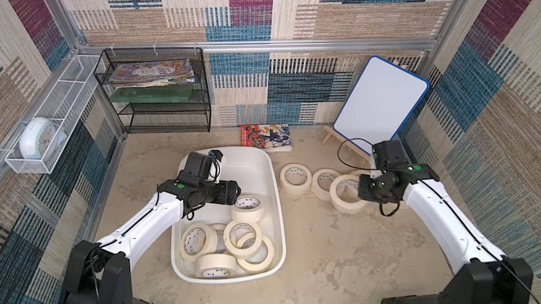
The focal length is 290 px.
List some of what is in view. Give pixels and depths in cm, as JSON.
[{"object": "colourful comic book", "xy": [278, 136], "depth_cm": 118.3}, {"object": "green book on shelf", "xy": [165, 93], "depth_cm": 101.7}, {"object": "black wire shelf rack", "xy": [162, 90], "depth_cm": 101.8}, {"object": "white round alarm clock", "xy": [40, 137], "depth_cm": 63.4}, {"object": "colourful book on shelf", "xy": [172, 71], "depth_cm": 87.7}]
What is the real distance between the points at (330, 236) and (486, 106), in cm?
58.0
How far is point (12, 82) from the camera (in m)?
0.703
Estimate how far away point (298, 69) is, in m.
1.071
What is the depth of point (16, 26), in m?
0.716
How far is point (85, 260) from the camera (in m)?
0.437
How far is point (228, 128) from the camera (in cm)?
127.1
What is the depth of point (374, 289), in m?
0.827
